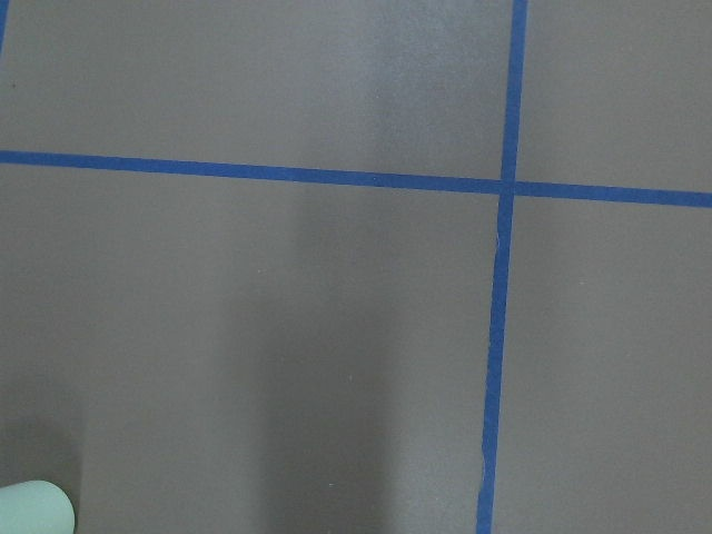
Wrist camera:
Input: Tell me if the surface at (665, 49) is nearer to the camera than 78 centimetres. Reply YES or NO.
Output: YES.
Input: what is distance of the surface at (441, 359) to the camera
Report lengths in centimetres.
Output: Roughly 36.1 centimetres.
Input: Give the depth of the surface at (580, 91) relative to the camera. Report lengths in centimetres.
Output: Roughly 36.4 centimetres.
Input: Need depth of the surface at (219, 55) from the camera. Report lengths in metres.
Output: Roughly 0.388 metres.
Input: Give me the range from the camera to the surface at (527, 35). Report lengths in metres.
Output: Roughly 0.370 metres.
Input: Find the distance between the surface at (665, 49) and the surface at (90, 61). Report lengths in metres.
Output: Roughly 0.426 metres.
